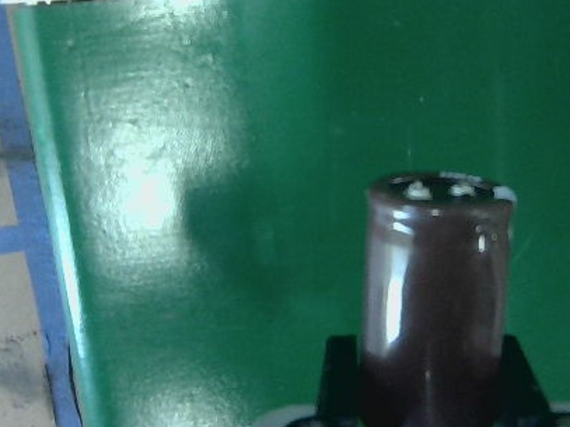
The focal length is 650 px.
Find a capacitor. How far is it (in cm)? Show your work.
Location: (439, 226)
Endpoints: (364, 310), (503, 316)
Apparent size = sqrt((503 - 364)**2 + (316 - 310)**2) = 139 px
True size ~ 2.8 cm
Depth = focal length * true size / apparent size = 650 * 2.8 / 139 = 13.1 cm
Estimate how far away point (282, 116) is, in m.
0.174
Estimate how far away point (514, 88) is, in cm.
18.2
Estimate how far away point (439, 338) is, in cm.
12.7
